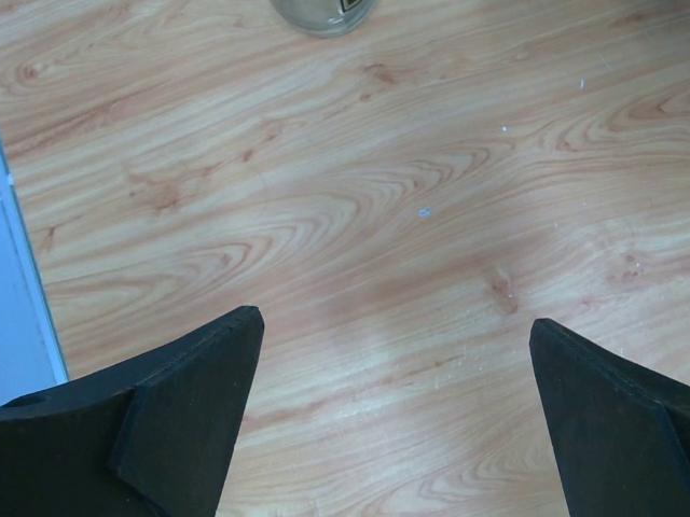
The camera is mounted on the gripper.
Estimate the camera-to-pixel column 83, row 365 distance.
14.4 inches
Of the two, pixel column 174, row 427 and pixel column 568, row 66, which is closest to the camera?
pixel column 174, row 427
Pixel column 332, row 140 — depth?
13.5 inches
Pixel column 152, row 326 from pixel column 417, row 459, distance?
8.5 inches
